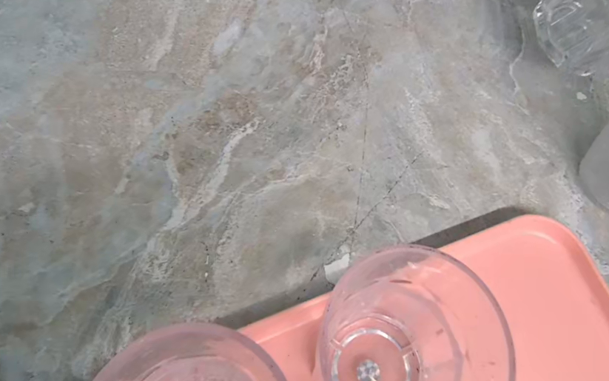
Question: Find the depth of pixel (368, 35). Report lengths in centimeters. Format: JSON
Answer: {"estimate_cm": 38.8}

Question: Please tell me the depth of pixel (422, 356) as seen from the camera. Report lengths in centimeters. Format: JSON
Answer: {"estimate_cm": 28.3}

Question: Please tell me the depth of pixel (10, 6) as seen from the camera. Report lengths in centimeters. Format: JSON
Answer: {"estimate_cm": 35.7}

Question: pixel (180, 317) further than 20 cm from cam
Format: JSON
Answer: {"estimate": true}

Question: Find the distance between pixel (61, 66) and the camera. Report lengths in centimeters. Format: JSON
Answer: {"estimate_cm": 34.4}

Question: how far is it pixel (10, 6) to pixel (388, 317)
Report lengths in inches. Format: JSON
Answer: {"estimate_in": 12.9}

